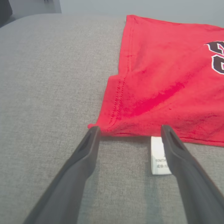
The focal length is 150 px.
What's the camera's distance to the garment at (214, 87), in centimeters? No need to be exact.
16
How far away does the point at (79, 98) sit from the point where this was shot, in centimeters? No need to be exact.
18
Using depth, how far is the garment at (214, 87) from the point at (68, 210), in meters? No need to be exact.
0.18
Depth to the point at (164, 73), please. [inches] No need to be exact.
7
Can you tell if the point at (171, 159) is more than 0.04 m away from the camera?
yes
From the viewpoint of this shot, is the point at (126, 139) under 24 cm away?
yes
